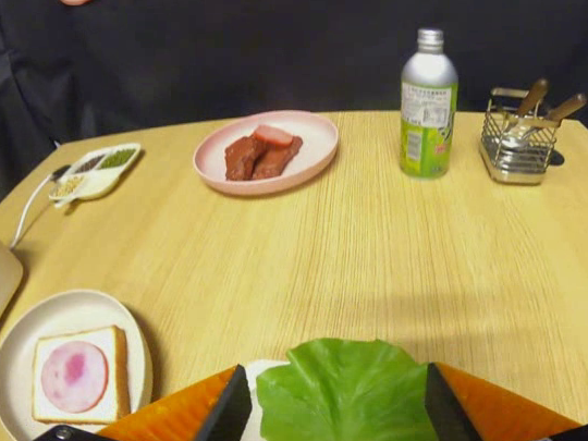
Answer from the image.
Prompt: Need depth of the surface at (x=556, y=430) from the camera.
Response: It's about 6.5cm away.

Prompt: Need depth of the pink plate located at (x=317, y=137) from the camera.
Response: It's about 48.4cm away.

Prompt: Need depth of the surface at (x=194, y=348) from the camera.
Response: It's about 27.0cm away.

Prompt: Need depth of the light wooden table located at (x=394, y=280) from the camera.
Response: It's about 29.1cm away.

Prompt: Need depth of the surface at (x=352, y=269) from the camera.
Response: It's about 31.0cm away.

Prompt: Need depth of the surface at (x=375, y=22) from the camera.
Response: It's about 51.6cm away.

